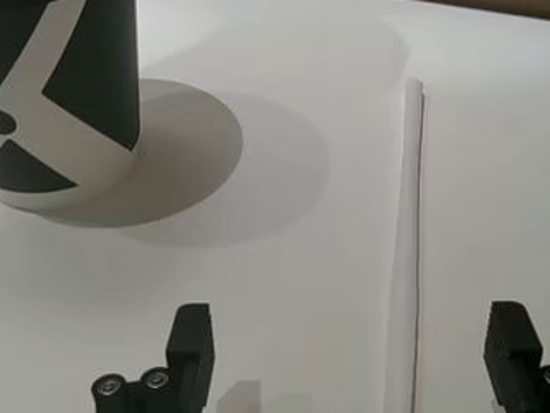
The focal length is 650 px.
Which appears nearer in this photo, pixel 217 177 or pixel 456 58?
pixel 217 177

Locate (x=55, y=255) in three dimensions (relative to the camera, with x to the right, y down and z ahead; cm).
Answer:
(-7.9, 1.8, 23.7)

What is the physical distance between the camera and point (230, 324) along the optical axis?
0.215 m

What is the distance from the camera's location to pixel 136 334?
21.2 centimetres

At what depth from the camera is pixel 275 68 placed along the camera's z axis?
322 millimetres

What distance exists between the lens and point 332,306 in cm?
22.0

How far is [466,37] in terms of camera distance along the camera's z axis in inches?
13.40

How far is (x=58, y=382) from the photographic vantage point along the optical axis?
0.656 feet

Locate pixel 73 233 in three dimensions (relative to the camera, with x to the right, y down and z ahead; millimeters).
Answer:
(-75, 10, 245)

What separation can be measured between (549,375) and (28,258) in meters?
0.178

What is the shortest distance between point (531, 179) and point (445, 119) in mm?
49

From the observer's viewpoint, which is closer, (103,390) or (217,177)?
(103,390)

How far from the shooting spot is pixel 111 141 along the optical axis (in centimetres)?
24.3

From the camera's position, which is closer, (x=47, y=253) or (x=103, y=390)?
(x=103, y=390)

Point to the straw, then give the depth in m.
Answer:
(410, 251), 0.237 m

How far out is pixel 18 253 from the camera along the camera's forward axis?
0.238 metres

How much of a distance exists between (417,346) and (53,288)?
125 millimetres

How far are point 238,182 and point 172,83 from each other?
0.251ft
